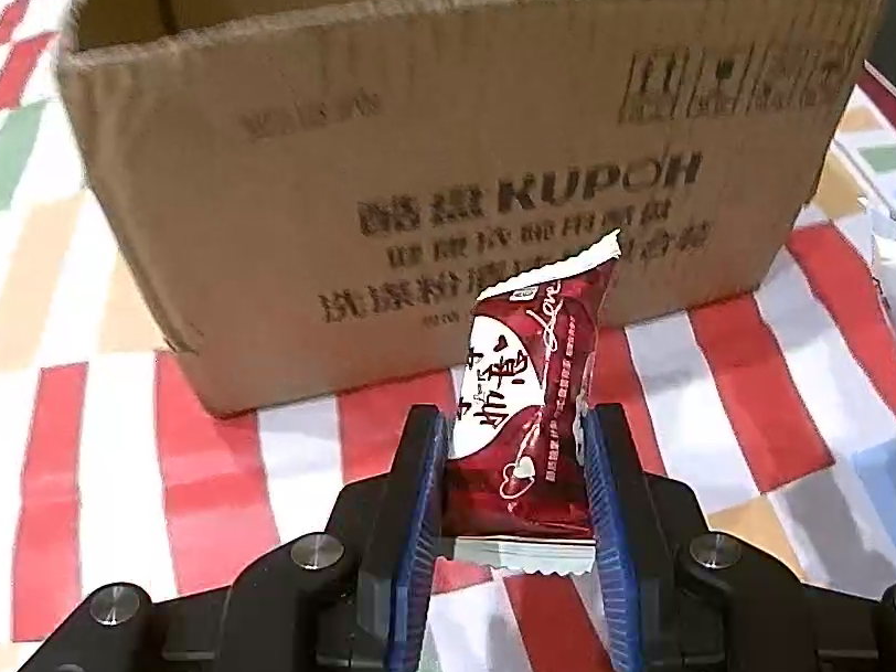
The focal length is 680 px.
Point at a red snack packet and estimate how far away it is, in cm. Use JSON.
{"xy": [512, 476], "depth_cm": 10.7}
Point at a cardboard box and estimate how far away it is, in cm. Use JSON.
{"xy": [353, 87], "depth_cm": 14.4}
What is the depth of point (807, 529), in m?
0.210
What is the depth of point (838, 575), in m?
0.198
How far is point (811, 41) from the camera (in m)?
0.173
